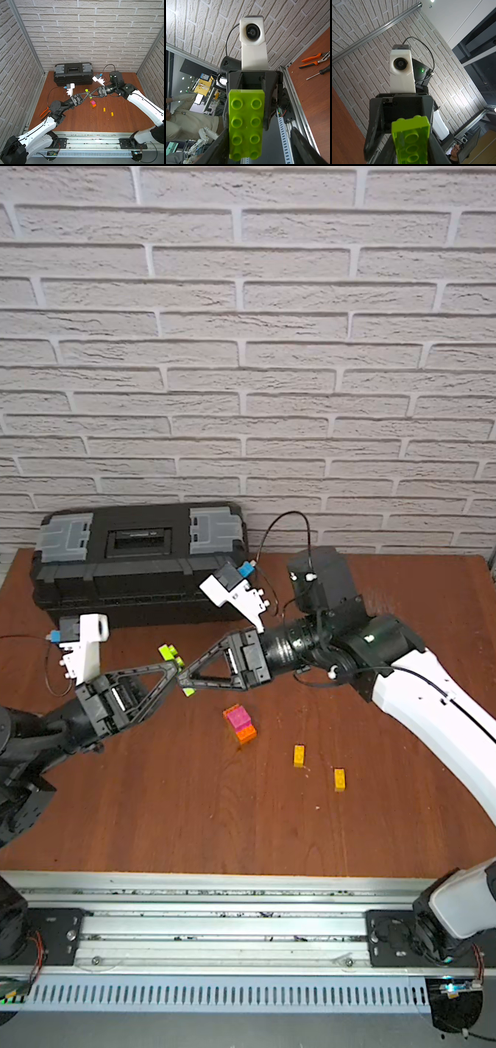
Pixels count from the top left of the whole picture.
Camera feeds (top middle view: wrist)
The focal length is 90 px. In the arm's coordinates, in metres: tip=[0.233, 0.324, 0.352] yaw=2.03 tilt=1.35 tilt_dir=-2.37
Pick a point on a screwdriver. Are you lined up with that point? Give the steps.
Screwdriver: at (324, 70)
Where the gripper would land, going straight down: (261, 133)
Gap right in the image ≈ 0.022 m
Gap up in the image ≈ 0.282 m
Image right, in the arm's axes = (cos(yaw), sin(yaw)) = (cos(2.03), sin(2.03)) = (-0.443, 0.896)
Image up, in the arm's axes = (-sin(yaw), cos(yaw)) = (-0.896, -0.443)
Move = gap right × image right + gap up × image up = 0.022 × (-0.443, 0.896) + 0.282 × (-0.896, -0.443) = (-0.262, -0.105) m
Target = tip + move = (0.233, 0.324) + (-0.262, -0.105) = (-0.029, 0.219) m
Distance to move = √((-0.262)² + (-0.105)²) = 0.282 m
Lined up (within 0.02 m)? 0.282 ≥ 0.02, so no
